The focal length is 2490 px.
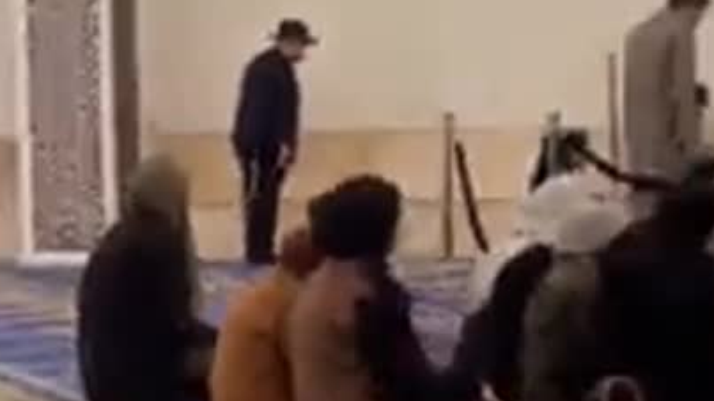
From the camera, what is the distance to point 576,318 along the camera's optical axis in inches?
230

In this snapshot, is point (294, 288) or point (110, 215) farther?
point (110, 215)

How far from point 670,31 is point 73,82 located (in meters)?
4.04

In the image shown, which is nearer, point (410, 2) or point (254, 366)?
point (254, 366)

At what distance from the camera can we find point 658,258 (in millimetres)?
5546

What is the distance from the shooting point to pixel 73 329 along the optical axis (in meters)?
9.11

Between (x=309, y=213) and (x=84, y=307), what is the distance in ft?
5.13

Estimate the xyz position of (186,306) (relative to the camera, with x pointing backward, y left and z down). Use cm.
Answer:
(-682, 46, 29)

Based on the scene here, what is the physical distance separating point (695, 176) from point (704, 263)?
4.21 ft

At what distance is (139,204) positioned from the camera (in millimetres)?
6655

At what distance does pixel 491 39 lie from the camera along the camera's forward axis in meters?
13.4

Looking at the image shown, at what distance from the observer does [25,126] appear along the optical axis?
12.5 metres

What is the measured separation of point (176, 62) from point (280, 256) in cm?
785

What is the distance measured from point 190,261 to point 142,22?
21.4 ft

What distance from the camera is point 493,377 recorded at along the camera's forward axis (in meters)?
6.56

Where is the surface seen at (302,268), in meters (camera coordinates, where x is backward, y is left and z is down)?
(-5.44, 0.12, 0.15)

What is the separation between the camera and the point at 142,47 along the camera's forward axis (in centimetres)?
1322

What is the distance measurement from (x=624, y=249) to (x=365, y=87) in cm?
784

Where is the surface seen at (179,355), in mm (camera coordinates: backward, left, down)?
(-6852, 487, 426)

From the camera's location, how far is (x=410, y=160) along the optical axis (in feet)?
43.9

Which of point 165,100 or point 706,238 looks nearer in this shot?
point 706,238
